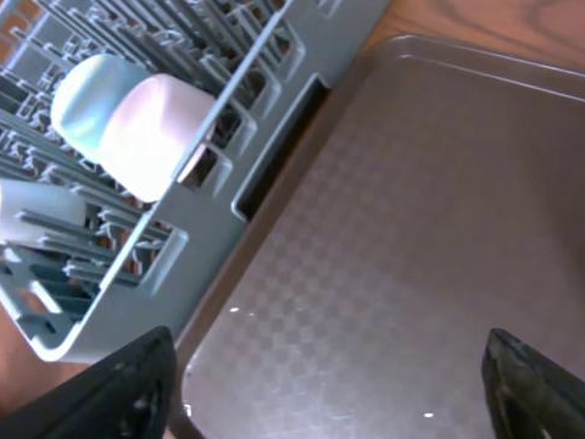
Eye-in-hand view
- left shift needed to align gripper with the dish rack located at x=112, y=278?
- Yep
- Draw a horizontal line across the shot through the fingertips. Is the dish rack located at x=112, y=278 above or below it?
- Above
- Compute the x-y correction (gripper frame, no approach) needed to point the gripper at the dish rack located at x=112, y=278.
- 15.7 centimetres left / 9.0 centimetres down
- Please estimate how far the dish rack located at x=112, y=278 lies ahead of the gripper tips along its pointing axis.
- 17.3 centimetres
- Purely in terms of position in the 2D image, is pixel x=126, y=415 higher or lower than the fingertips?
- Lower
